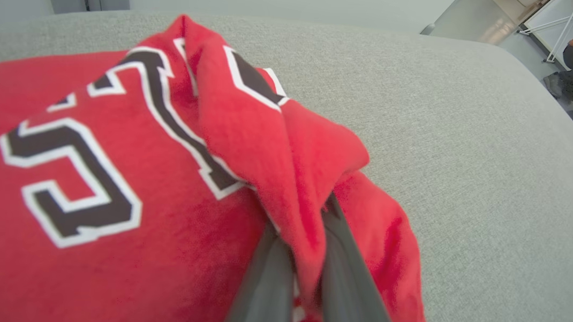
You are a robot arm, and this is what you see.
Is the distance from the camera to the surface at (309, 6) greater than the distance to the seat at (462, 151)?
Yes
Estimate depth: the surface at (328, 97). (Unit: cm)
24.6 cm
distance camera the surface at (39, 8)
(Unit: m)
0.398 m
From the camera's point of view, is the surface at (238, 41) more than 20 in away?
No
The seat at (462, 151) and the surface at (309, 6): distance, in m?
0.504 m
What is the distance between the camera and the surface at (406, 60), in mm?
343 mm
